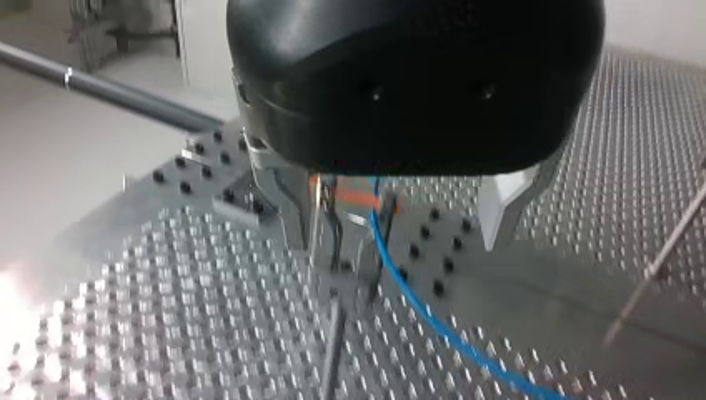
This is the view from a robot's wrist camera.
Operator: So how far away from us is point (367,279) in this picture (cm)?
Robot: Point (367,279) sits about 22.7 cm away.
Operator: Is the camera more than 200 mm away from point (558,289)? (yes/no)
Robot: yes
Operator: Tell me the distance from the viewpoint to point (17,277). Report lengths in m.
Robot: It's 0.361 m away.
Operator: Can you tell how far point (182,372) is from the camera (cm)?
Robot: 31.8 cm from the camera.
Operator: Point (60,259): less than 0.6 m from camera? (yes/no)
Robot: yes
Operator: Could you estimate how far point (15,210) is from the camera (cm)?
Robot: Maybe 146.2 cm.
